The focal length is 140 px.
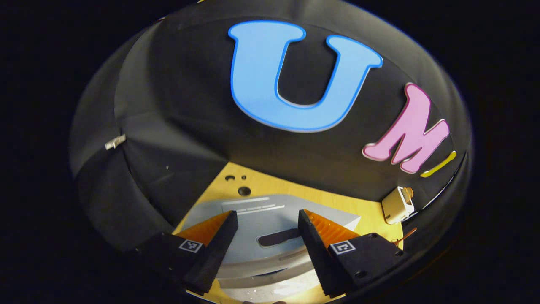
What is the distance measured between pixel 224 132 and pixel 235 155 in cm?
14.3

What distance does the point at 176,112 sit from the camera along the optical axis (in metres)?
0.369

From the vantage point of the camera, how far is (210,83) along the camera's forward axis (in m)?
0.283

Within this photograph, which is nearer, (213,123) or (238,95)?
(238,95)

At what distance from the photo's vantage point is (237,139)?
0.438 metres

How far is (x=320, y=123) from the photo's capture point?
1.031 ft

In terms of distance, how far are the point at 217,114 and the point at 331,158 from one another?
38.7 cm

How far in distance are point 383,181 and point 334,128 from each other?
0.406 m

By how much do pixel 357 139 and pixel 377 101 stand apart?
143 millimetres

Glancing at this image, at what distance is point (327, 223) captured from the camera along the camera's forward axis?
4.36 inches

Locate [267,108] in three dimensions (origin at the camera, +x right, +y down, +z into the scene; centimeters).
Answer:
(-0.5, -13.2, 31.5)

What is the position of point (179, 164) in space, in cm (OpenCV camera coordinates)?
(-41.5, 4.2, 52.7)

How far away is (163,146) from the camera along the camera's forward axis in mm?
436

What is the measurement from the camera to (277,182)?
0.607m

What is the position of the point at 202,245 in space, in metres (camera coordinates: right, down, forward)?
(-0.047, 0.071, 0.066)

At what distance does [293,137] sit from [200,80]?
1.064ft

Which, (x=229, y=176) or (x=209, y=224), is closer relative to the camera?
(x=209, y=224)

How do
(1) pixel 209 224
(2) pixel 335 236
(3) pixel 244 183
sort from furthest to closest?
(3) pixel 244 183 > (1) pixel 209 224 > (2) pixel 335 236

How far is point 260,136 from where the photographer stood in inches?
15.87

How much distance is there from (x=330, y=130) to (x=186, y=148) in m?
0.541

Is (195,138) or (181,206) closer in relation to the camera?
(195,138)

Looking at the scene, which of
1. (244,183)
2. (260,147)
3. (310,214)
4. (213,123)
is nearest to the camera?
(310,214)

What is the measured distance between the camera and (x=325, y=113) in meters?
0.292
